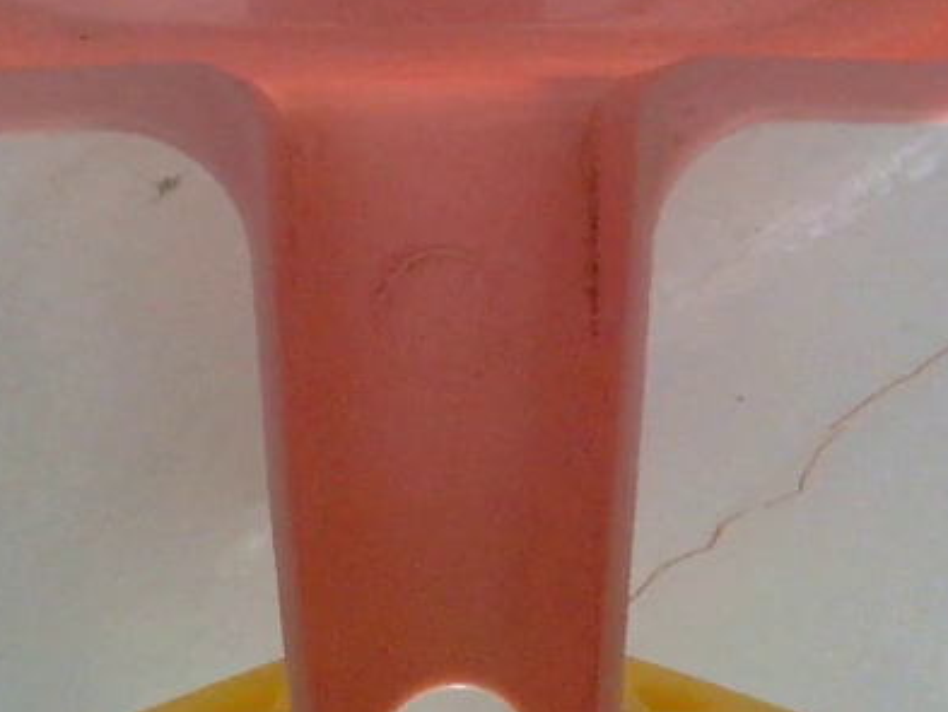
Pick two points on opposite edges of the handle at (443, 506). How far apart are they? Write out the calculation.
Real size ≈ 2.6 cm
Edges: (276, 506), (630, 506)
Size in the image = 630 - 276 = 354 px
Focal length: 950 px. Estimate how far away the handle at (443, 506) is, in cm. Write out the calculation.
Depth = focal length · real size / size in the image = 950 · 2.6 / 354 = 7.0 cm
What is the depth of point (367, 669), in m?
0.07
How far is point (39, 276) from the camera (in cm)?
10.3
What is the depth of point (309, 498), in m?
0.07
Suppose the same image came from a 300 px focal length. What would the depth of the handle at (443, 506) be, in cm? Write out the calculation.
Depth = focal length · real size / size in the image = 300 · 2.6 / 354 = 2.2 cm
